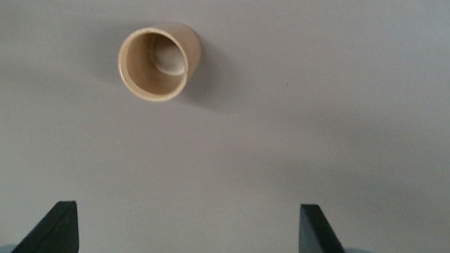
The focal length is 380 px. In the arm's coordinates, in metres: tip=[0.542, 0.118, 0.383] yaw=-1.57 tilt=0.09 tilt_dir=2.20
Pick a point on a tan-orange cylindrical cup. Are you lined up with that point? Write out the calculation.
Tan-orange cylindrical cup: at (158, 63)
Going straight down, the gripper lands at: (227, 70)
Offset right in the picture ≈ -0.094 m
Offset up in the picture ≈ 0.013 m
Picture right, in the arm's axes = (cos(yaw), sin(yaw)) = (cos(-1.57), sin(-1.57)) = (0.001, -1.000)
Picture up, in the arm's axes = (-sin(yaw), cos(yaw)) = (1.000, 0.001)
Move = offset right × picture right + offset up × picture up = -0.094 × (0.001, -1.000) + 0.013 × (1.000, 0.001) = (0.013, 0.094) m
Goal = tip + move = (0.542, 0.118) + (0.013, 0.094) = (0.555, 0.212) m
Distance to move = √(0.013² + 0.094²) = 0.095 m
Lined up (within 0.02 m)? 0.095 ≥ 0.02, so no
